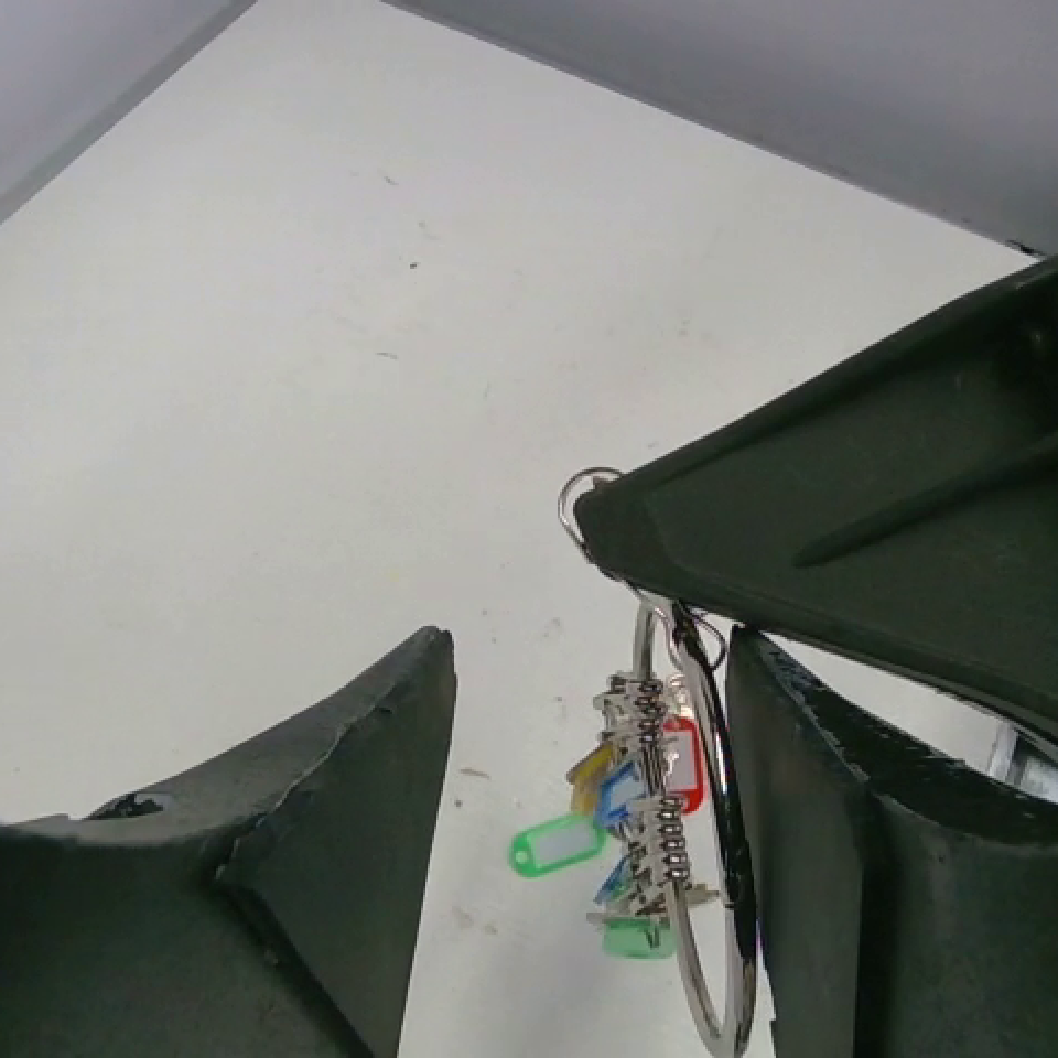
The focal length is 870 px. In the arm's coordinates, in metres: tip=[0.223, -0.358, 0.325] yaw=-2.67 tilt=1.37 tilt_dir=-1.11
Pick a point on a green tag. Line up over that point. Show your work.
Green tag: pixel (560, 843)
Going straight down, the gripper lands at: (565, 869)
Gap right in the image ≈ -0.002 m
Gap up in the image ≈ 0.011 m
Image right, in the arm's axes = (cos(yaw), sin(yaw)) = (cos(-2.67), sin(-2.67)) = (-0.891, -0.454)
Image up, in the arm's axes = (-sin(yaw), cos(yaw)) = (0.454, -0.891)
Move = gap right · image right + gap up · image up = -0.002 · (-0.891, -0.454) + 0.011 · (0.454, -0.891) = (0.007, -0.009) m
Target = tip + move = (0.223, -0.358) + (0.007, -0.009) = (0.230, -0.367) m
Distance to move = √(0.007² + (-0.009)²) = 0.011 m
Lined up already (within 0.02 m)? 0.011 < 0.02, so yes
